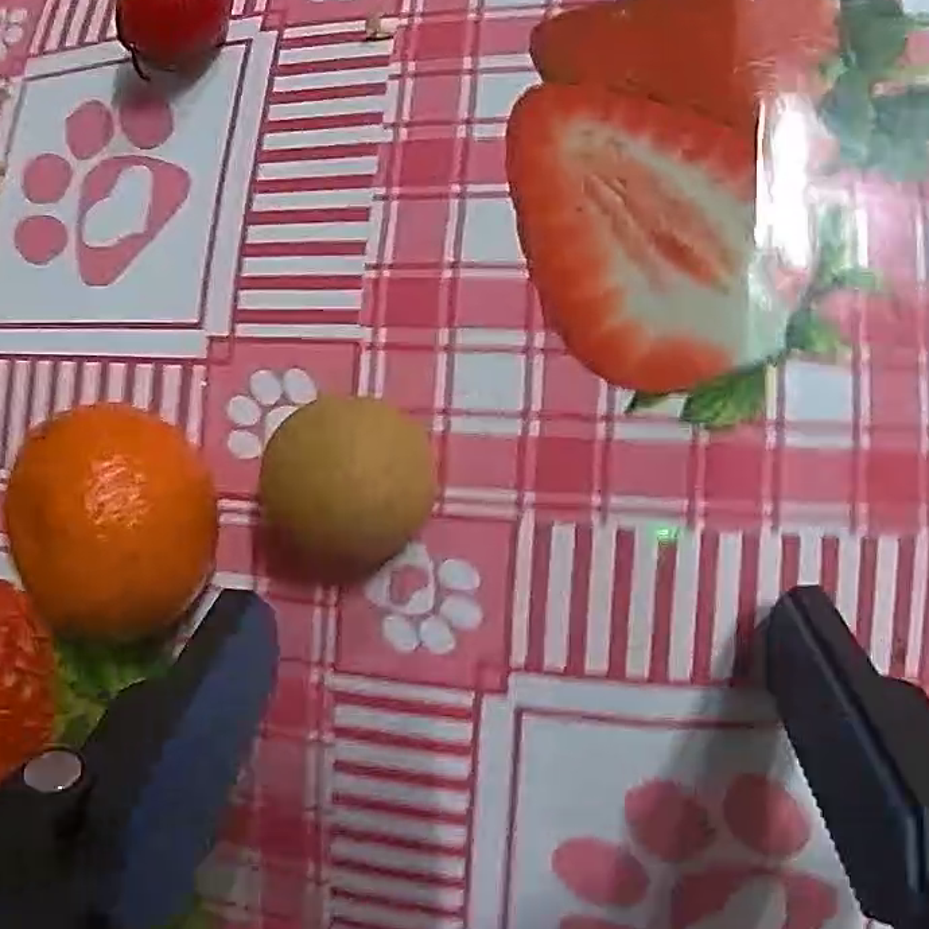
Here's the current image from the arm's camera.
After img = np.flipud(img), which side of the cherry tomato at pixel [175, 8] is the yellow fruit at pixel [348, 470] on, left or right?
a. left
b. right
b.
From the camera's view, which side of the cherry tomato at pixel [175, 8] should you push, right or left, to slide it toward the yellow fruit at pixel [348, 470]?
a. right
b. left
b.
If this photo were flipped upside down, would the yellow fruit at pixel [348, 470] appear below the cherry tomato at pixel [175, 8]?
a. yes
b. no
b.
